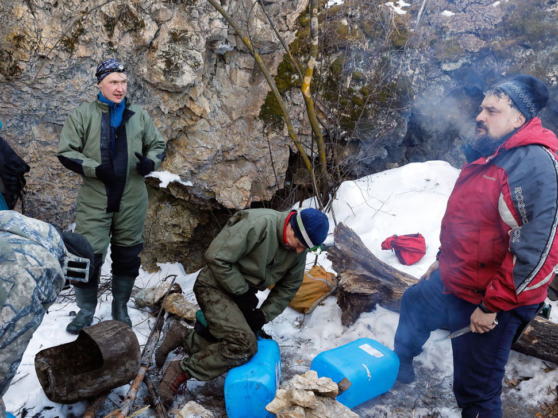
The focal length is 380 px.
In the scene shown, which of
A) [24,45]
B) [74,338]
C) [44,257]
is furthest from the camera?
[24,45]

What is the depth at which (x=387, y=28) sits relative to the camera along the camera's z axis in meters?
6.21

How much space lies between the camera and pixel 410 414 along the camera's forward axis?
9.19 ft

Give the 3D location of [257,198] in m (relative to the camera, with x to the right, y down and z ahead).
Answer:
(-0.35, -0.15, 6.02)

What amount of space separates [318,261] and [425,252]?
1246 mm

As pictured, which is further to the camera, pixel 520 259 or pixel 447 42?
pixel 447 42

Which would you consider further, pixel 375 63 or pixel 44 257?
pixel 375 63

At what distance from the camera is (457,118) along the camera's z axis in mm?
6719

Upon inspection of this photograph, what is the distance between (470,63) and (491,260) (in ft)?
17.4

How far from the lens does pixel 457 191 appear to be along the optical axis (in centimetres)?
255

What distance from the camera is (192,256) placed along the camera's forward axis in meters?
6.36

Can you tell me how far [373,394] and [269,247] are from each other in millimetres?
1336

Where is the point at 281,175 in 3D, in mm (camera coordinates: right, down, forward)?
(31, -519, 6131)

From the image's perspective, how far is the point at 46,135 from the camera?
4.74 meters

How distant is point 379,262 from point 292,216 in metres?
1.32

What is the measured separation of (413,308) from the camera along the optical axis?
2.90m

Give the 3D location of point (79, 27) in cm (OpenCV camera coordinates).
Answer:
(-236, -215, 457)

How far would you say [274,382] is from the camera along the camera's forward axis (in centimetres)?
259

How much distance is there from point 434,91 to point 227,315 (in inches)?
216

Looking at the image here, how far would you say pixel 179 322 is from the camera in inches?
139

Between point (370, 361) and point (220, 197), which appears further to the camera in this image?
point (220, 197)

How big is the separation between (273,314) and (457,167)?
4.80 meters

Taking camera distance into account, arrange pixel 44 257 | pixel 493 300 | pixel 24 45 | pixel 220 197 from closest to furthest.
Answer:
pixel 44 257 < pixel 493 300 < pixel 24 45 < pixel 220 197
